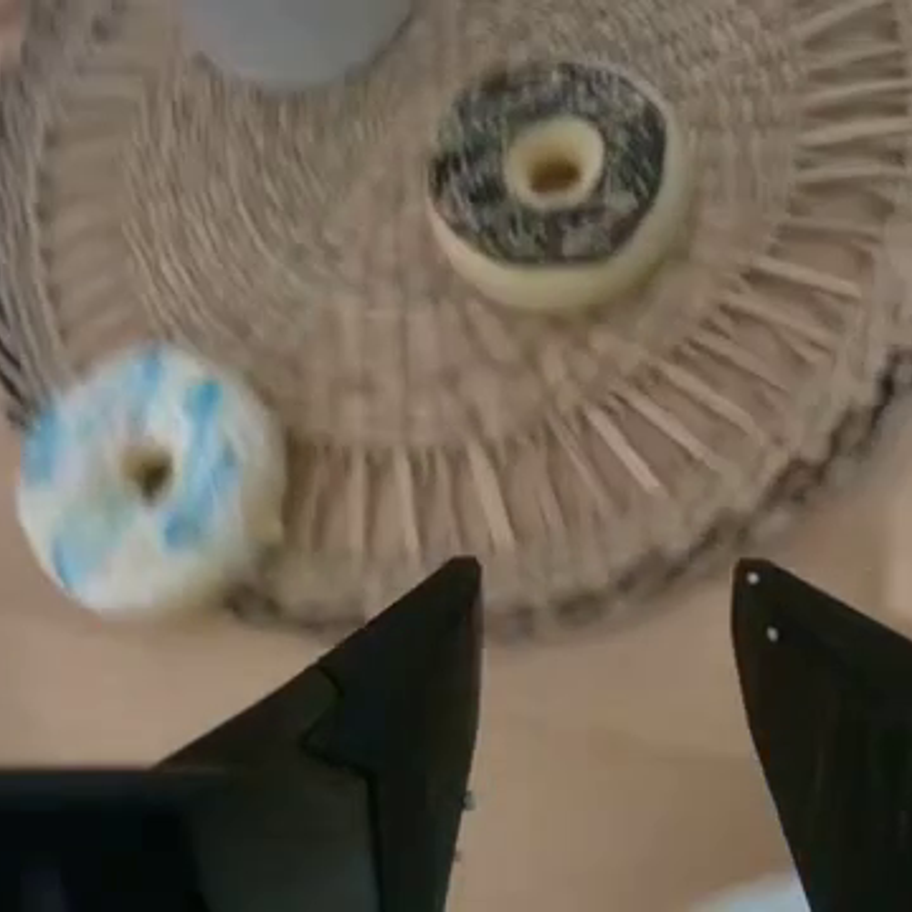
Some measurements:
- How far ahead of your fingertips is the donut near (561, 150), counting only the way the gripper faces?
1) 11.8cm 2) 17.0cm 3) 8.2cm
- 2)
